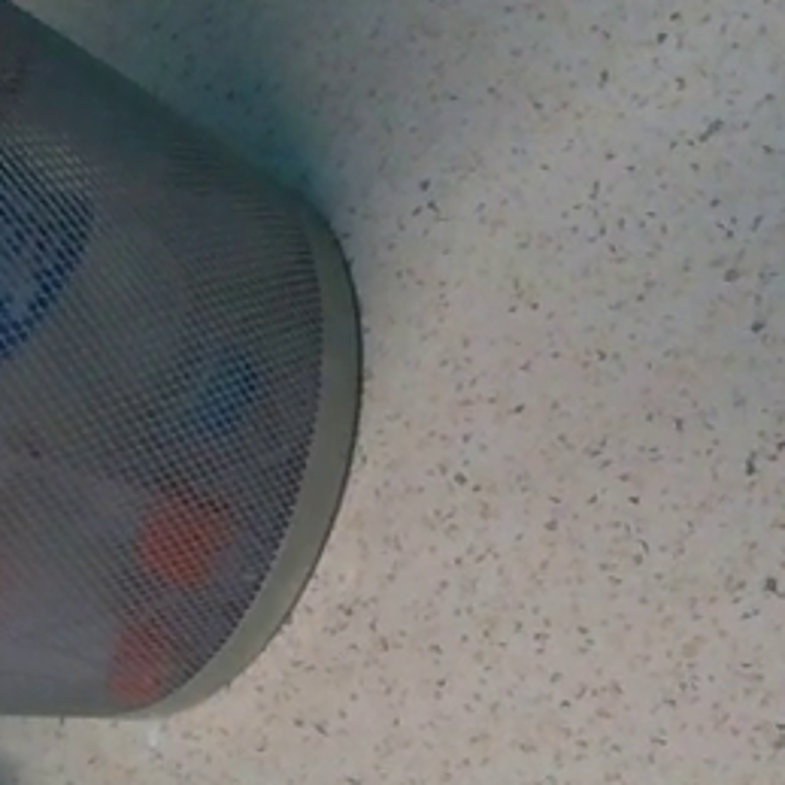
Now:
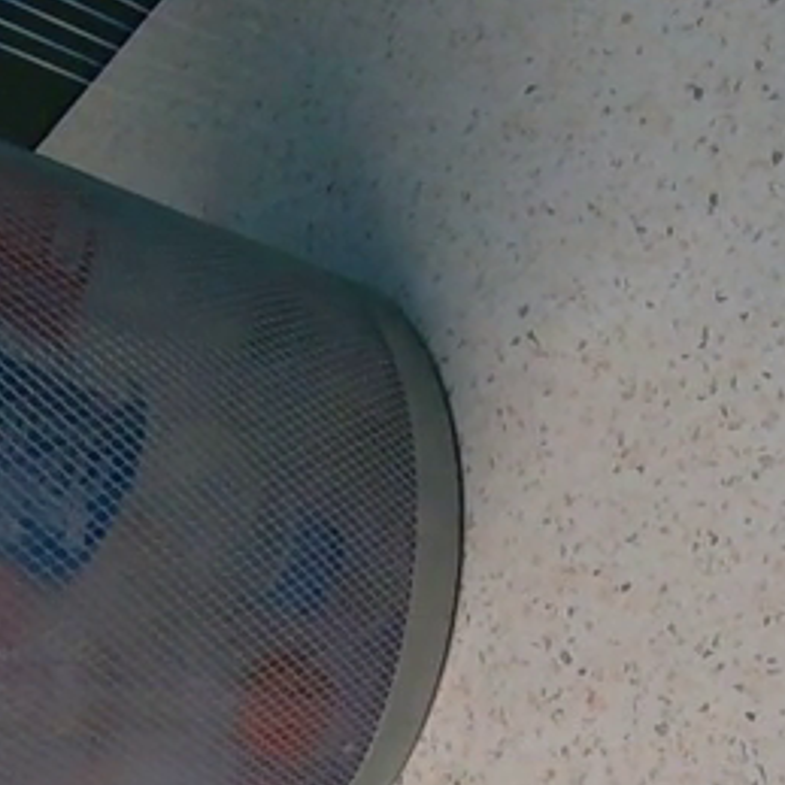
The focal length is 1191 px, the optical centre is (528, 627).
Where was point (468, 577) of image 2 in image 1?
[365, 422]
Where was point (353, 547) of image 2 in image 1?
[264, 373]
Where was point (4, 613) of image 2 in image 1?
out of view
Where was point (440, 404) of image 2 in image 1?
[342, 271]
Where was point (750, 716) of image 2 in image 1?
[636, 498]
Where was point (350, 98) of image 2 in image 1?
[253, 16]
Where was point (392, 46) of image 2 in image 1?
out of view
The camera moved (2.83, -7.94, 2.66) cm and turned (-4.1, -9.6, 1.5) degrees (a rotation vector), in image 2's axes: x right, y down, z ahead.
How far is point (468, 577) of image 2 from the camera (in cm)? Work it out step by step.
Match in image 1: (365, 422)
Lens distortion: small
Without the rotation = (365, 422) rotated by (4.1, 9.6, -1.5) degrees = (558, 337)
Shift in y = 337 - 577 = -240 px
Pixels from centre = 337 - 627 = -290 px
Depth = (focal length * move down - pixels from centre * move ahead) / shift = (1191 * (-7.94) - (-290) * 2.66) / (-240) = (-9456.54 - (-771.4)) / (-240) = -8685.14 / (-240) = 36.2 cm
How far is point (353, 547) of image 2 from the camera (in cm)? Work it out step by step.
Match in image 1: (264, 373)
Lens distortion: small
Without the rotation = (264, 373) rotated by (4.1, 9.6, -1.5) degrees = (457, 294)
Shift in y = 294 - 547 = -253 px
Pixels from centre = 294 - 627 = -333 px
Depth = (focal length * move down - pixels from centre * move ahead) / shift = (1191 * (-7.94) - (-333) * 2.66) / (-253) = (-9456.54 - (-885.78)) / (-253) = -8570.76 / (-253) = 33.9 cm
